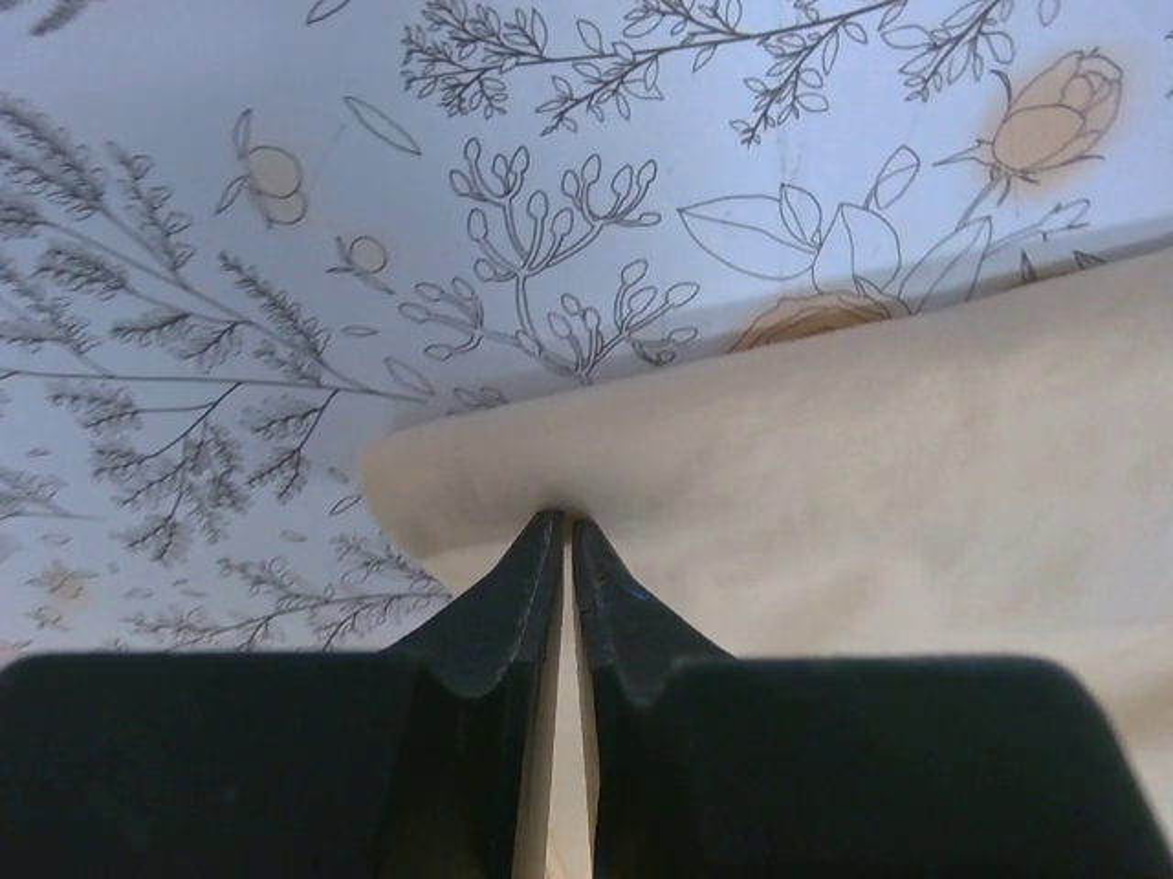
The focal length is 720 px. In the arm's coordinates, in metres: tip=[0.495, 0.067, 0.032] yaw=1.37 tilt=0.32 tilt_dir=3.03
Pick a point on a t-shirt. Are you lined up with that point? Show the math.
T-shirt: at (880, 460)
Where the gripper would land: (565, 532)
Error right in the picture ≈ 0.061 m
Error up in the picture ≈ 0.018 m
Picture right, in the arm's axes = (cos(yaw), sin(yaw)) = (cos(1.37), sin(1.37)) = (0.199, 0.980)
Picture up, in the arm's axes = (-sin(yaw), cos(yaw)) = (-0.980, 0.199)
Move = error right × picture right + error up × picture up = 0.061 × (0.199, 0.980) + 0.018 × (-0.980, 0.199) = (-0.006, 0.063) m
New position = tip + move = (0.495, 0.067) + (-0.006, 0.063) = (0.489, 0.130) m
Distance to move = √((-0.006)² + 0.063²) = 0.063 m
Lined up (within 0.02 m)? 0.063 ≥ 0.02, so no
